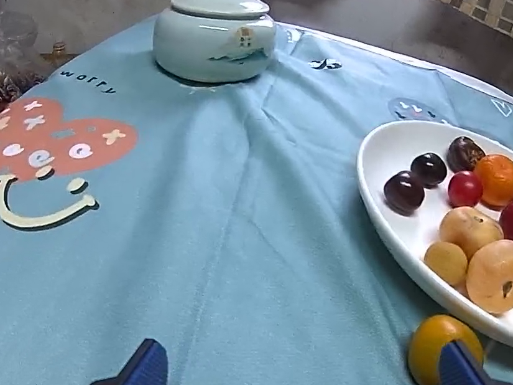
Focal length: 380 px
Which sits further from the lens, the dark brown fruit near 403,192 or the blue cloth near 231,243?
The dark brown fruit.
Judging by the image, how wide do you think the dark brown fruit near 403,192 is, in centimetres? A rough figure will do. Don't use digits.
Three centimetres.
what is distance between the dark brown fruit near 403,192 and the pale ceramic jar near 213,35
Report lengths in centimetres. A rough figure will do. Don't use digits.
Twenty-three centimetres.
